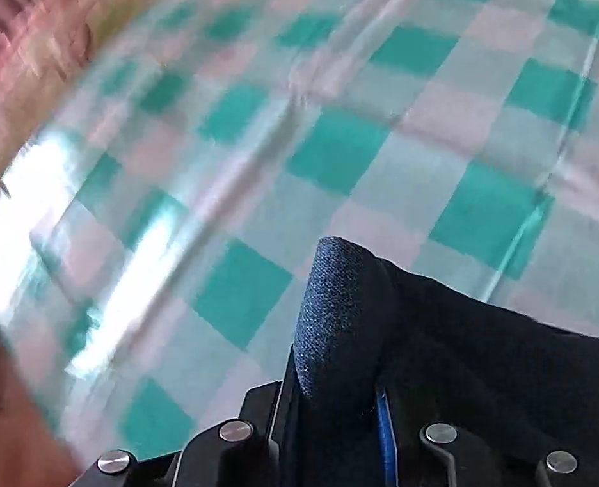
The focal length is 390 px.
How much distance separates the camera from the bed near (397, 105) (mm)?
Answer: 249
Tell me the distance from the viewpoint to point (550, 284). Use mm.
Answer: 169
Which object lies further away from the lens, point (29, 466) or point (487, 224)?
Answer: point (29, 466)
